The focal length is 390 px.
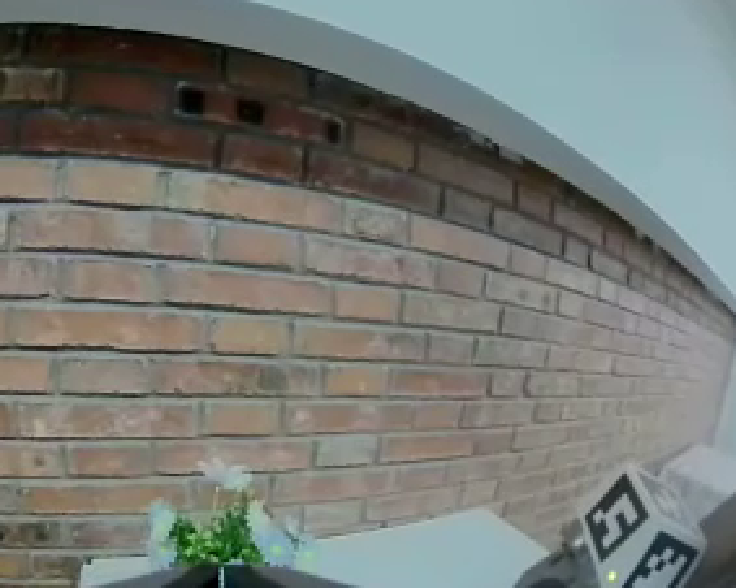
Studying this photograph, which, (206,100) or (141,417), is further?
(206,100)

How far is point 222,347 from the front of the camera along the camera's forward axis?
0.479 meters

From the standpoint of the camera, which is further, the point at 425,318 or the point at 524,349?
the point at 524,349

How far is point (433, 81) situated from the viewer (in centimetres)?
51.4

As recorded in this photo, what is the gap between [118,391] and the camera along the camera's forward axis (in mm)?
399

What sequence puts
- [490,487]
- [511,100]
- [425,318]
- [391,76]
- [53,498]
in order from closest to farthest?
1. [53,498]
2. [391,76]
3. [511,100]
4. [425,318]
5. [490,487]

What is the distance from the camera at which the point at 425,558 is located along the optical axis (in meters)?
0.607

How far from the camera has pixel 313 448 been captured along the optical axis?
570mm

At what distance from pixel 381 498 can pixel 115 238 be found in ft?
1.975

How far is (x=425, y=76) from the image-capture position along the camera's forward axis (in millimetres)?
502

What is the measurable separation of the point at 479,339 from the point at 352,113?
44.2cm

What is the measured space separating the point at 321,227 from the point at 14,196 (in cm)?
39.5

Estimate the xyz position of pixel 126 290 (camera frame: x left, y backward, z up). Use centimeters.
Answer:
(27.9, -40.6, 1.5)

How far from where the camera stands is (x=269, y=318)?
0.517 meters

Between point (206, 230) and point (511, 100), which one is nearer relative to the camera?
point (206, 230)

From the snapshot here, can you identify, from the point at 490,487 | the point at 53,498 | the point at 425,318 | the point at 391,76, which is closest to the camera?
the point at 53,498

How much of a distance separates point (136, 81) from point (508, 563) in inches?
36.73

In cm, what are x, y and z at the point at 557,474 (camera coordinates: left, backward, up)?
(-53.3, -101.6, -44.5)

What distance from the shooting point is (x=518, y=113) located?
1.872 ft

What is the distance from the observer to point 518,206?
0.802m

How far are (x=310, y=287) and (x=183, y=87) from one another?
1.016 feet

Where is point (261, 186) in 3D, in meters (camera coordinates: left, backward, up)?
(0.130, -0.504, 0.144)

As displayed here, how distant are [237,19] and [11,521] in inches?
26.77
